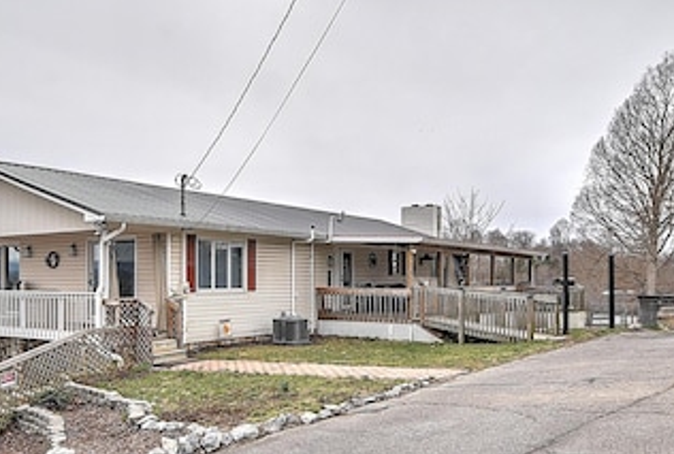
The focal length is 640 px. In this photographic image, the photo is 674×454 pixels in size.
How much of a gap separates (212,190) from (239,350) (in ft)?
25.4

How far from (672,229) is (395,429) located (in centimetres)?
2641

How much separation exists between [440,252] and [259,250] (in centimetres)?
765

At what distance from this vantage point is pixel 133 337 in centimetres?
1296

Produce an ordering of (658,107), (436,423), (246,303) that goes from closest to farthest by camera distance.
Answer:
(436,423)
(246,303)
(658,107)

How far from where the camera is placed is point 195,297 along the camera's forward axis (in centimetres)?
1488

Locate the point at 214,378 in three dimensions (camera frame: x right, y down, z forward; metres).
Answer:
(-2.19, 2.68, 10.92)

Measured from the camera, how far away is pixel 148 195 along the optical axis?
58.3 ft

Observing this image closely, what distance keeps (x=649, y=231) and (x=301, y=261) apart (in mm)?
18935

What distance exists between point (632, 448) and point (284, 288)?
12.8 meters

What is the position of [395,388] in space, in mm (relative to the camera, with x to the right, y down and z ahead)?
(816, 2362, 9159)

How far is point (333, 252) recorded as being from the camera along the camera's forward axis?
2045cm

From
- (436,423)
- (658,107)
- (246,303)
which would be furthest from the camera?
(658,107)

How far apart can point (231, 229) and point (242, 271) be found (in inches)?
65.1

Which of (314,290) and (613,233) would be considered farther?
(613,233)

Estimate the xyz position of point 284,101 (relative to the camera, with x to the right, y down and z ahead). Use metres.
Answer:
(-1.25, -2.84, 14.69)

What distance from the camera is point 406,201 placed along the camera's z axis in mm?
39535

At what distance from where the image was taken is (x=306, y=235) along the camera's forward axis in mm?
18002

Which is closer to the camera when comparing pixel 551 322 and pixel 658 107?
pixel 551 322

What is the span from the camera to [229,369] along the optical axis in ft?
39.2

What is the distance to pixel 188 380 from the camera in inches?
426

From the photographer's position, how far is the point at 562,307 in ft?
61.2

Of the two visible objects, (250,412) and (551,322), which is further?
(551,322)
